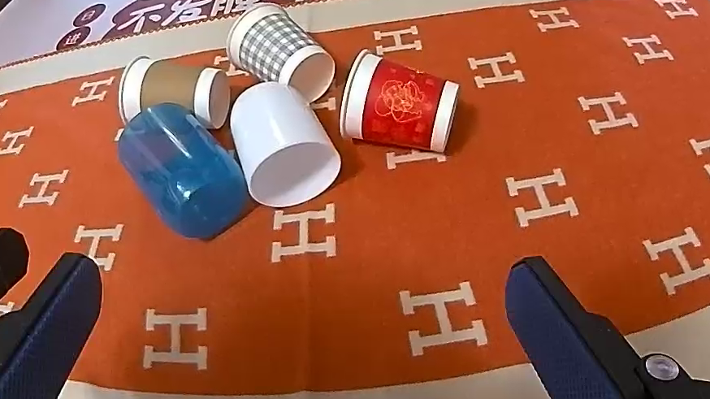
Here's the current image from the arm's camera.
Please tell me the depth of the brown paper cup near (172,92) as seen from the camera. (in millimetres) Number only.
417
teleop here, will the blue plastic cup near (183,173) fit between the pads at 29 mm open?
no
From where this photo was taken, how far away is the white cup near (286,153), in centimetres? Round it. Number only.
34
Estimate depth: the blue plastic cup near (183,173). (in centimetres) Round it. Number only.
35
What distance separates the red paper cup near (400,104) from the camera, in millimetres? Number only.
353
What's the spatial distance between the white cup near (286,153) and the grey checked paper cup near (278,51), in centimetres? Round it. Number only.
12
